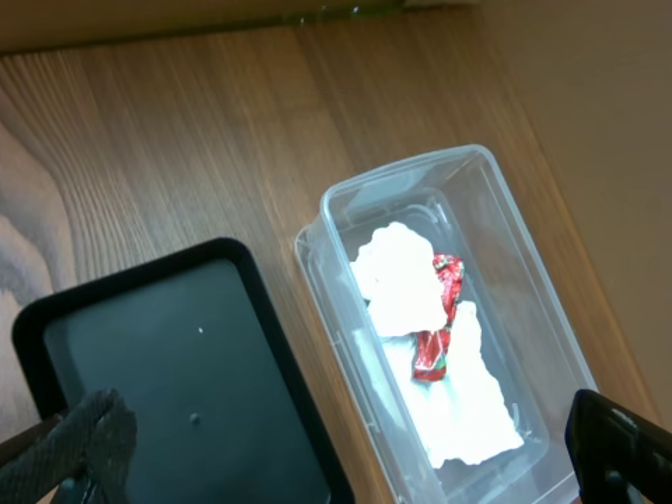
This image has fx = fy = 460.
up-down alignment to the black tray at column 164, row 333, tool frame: down by 16.5 centimetres
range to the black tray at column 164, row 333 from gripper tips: 34.3 centimetres
